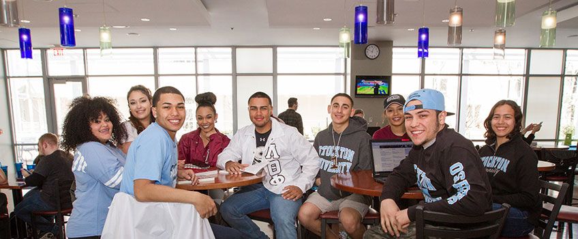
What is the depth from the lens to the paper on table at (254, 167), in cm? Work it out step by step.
Edge pixels: (241, 171), (269, 161)
Actual size across the view ≈ 24.3 cm
Size in the image = √((269 − 241)² + (171 − 161)²) = 30 px
Focal length ≈ 290 px
Distance = focal length × actual size / size in the image = 290 × 24.3 / 30 = 234.9 cm
